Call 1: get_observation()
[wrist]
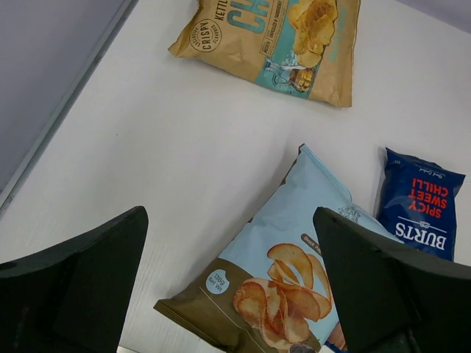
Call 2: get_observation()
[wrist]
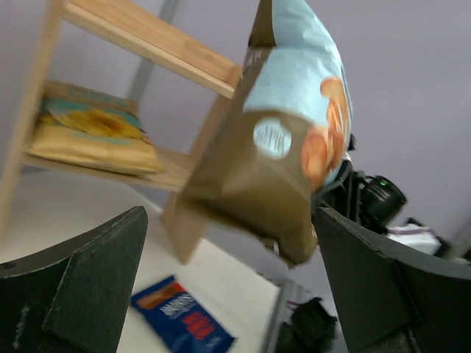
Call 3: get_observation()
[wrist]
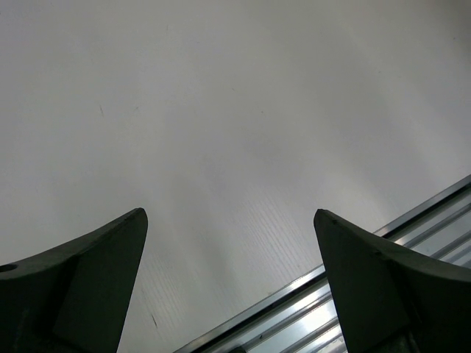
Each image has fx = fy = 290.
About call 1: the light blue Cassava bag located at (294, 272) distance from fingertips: 7.6 inches.
